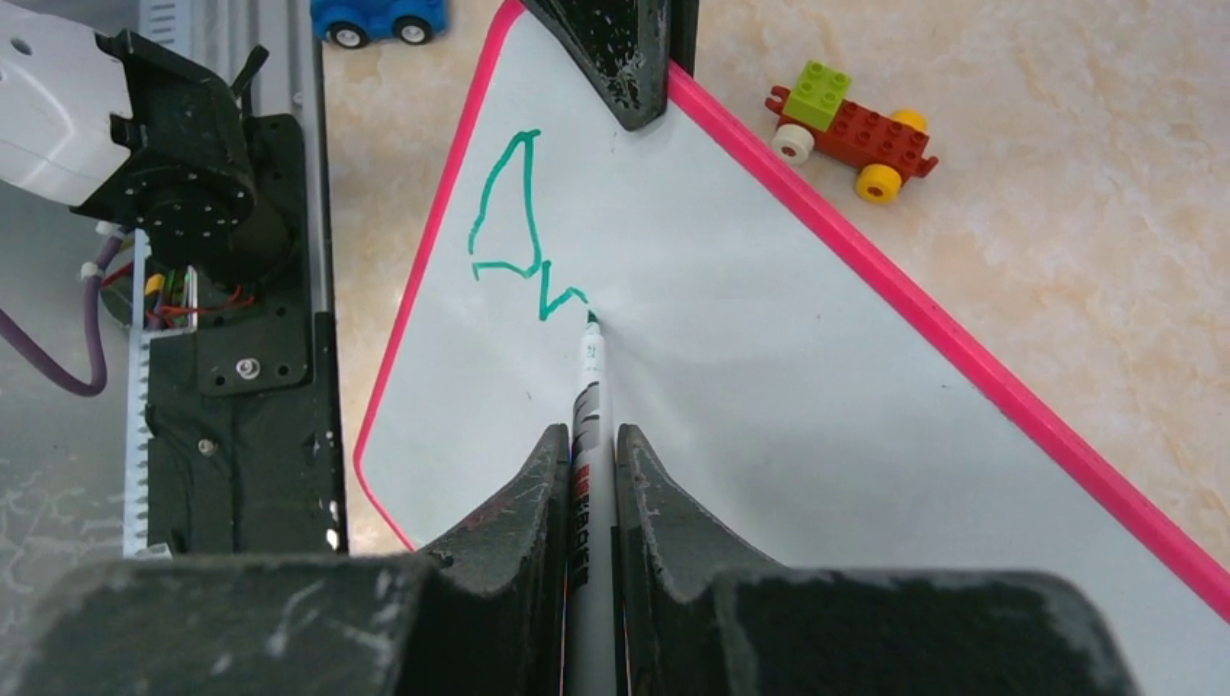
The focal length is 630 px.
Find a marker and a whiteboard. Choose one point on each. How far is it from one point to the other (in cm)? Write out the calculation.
Marker: pixel (595, 627), depth ≈ 9.8 cm
Whiteboard: pixel (839, 421), depth ≈ 15.5 cm
Gap in the image plane ≈ 6.4 cm
Depth gap = 15.5 − 9.8 = 5.7 cm
Total distance = √(gap in the image plane² + depth gap²) = √(6.4² + 5.7²) = 8.6 cm
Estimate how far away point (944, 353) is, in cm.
13.1
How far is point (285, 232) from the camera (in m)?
0.41
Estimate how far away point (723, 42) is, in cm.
46.6
